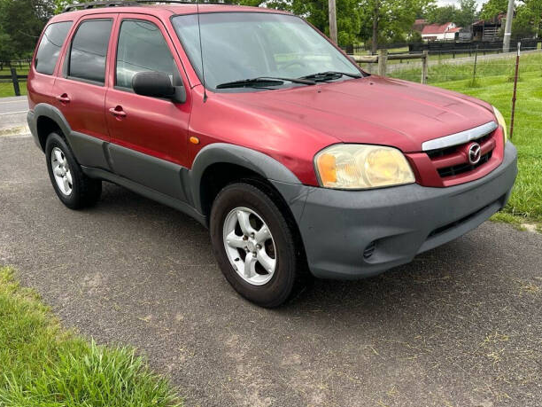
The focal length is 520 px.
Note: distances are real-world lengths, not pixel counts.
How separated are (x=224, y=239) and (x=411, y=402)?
151 centimetres

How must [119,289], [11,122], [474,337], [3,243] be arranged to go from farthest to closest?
[11,122]
[3,243]
[119,289]
[474,337]

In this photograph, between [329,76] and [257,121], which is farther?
[329,76]

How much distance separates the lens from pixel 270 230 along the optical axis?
3.02 metres

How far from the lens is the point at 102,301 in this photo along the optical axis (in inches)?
137

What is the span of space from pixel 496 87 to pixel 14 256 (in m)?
13.1

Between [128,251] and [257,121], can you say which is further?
[128,251]

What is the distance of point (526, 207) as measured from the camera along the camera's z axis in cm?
476

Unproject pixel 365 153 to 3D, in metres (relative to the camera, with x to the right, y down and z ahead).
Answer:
(0.50, -0.26, 2.73)

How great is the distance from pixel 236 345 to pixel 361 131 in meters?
1.38

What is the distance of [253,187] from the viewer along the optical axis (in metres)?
3.07

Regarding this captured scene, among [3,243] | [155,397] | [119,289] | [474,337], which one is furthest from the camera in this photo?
[3,243]

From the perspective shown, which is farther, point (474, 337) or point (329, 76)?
point (329, 76)

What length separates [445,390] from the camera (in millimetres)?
2529

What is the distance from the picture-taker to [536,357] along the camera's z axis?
107 inches

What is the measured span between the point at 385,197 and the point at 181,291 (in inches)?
64.9

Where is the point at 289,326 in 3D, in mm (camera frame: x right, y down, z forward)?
(109, 730, 3126)

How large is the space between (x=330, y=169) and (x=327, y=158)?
63mm

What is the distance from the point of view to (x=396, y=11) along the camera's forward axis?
52.4m

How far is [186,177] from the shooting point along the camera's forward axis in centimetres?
357

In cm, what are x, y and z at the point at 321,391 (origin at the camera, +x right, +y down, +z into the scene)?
(25, 91, 257)

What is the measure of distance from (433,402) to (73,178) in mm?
3891

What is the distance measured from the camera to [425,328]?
3.04 meters
